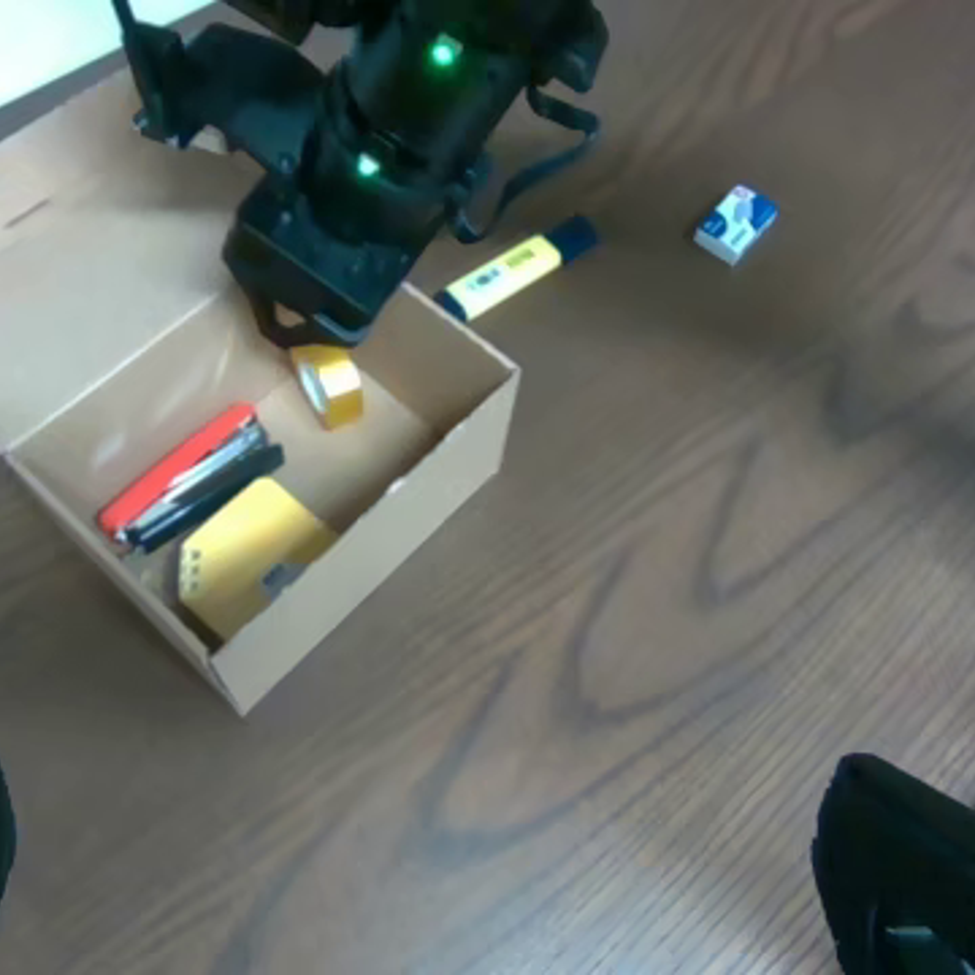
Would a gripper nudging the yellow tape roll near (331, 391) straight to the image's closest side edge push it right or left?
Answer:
left
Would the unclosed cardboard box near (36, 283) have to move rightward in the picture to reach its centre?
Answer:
yes
